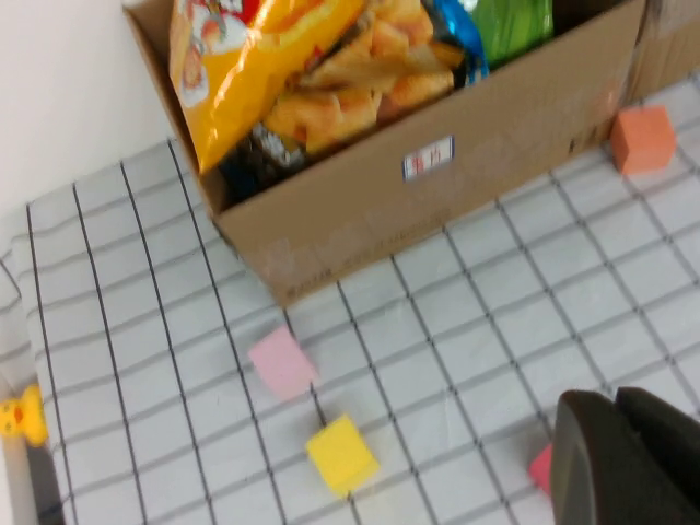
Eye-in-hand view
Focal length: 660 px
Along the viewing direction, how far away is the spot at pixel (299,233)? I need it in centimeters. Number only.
44.3
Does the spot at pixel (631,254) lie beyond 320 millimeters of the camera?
Yes
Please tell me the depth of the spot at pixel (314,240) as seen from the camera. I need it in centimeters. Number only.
45.8
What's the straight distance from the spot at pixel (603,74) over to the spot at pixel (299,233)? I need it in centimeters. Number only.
23.4
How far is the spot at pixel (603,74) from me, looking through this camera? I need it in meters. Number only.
0.455
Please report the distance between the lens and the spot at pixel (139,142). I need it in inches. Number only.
24.6
